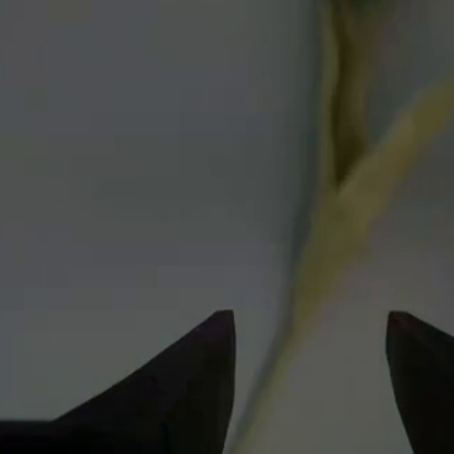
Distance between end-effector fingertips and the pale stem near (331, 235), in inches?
About 2.1 inches.

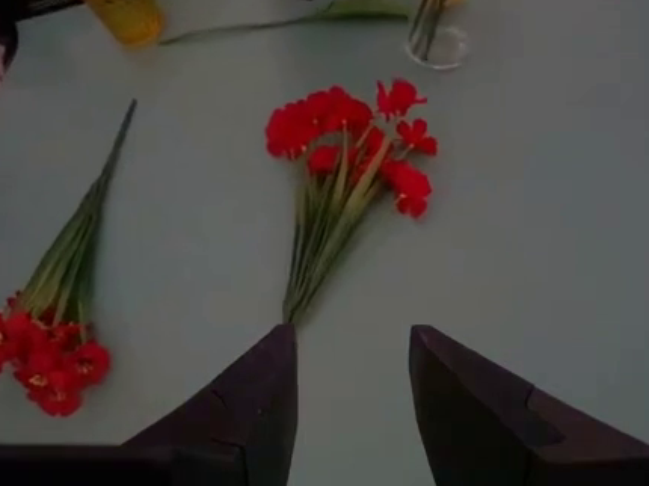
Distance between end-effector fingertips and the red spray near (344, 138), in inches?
About 10.6 inches.

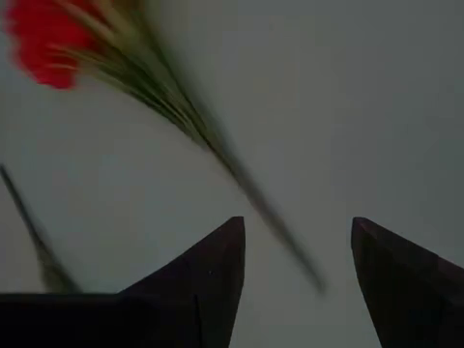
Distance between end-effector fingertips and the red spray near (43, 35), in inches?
About 9.4 inches.

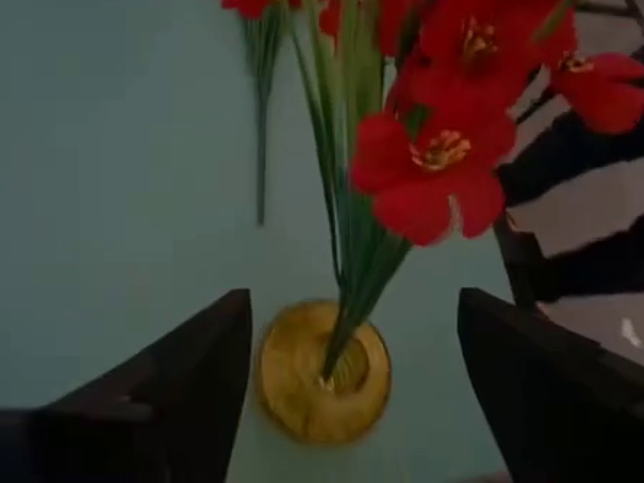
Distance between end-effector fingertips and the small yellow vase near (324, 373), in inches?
About 4.4 inches.

